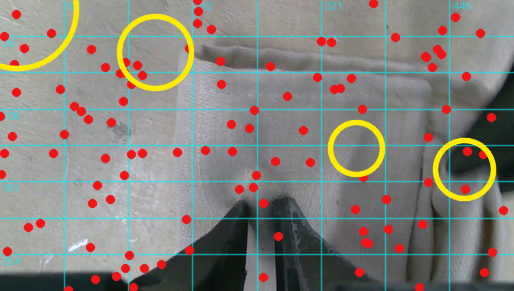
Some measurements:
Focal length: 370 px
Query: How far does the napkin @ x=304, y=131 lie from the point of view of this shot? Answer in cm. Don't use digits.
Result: Fifteen centimetres.
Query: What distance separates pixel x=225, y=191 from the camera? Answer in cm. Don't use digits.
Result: Fifteen centimetres.
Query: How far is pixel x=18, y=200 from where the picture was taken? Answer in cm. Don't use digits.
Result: Sixteen centimetres.
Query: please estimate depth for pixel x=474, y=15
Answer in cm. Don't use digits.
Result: Fourteen centimetres.
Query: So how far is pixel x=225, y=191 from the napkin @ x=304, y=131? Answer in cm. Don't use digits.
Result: Four centimetres.
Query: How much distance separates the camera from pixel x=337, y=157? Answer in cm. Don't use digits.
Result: Fifteen centimetres.
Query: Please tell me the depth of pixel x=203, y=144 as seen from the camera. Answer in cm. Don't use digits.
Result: Fifteen centimetres.
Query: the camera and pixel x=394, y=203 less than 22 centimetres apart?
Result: Yes.
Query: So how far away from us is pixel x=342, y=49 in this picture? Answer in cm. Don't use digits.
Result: Fourteen centimetres.
